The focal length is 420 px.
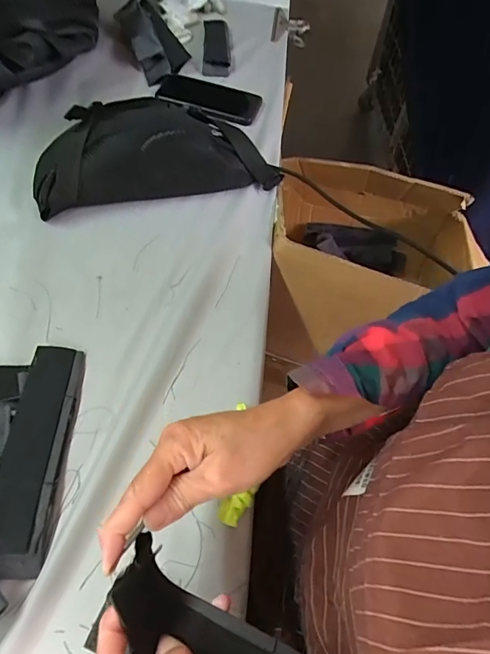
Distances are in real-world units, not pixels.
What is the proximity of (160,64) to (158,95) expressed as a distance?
6.6 cm

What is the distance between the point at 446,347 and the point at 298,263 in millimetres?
235

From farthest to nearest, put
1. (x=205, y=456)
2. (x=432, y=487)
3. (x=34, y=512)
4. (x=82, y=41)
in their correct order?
(x=82, y=41), (x=34, y=512), (x=205, y=456), (x=432, y=487)

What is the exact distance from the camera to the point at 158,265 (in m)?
0.492

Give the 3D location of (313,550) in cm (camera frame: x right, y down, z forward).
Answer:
(5.9, 19.2, 35.9)

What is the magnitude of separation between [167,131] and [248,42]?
0.366 meters

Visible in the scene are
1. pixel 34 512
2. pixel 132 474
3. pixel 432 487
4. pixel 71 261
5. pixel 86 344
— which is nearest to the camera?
pixel 432 487

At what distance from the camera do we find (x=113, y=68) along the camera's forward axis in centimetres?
67.8

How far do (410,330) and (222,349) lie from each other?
19.9cm

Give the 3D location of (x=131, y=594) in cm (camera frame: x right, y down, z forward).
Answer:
(-7.2, 16.9, 26.3)

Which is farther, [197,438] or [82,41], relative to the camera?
[82,41]

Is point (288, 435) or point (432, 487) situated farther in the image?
point (288, 435)

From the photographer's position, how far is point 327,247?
1026 mm

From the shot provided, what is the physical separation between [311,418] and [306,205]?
83.0 centimetres

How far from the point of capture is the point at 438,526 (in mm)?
192

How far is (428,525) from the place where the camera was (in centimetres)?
19.6

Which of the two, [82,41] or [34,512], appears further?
[82,41]

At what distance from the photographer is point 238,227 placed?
527mm

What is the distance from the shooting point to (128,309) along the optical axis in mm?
467

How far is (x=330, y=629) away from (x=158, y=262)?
391 millimetres

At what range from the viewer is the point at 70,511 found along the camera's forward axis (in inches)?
13.98

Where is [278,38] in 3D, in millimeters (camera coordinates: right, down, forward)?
(61, -527, 763)

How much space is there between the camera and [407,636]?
182 millimetres
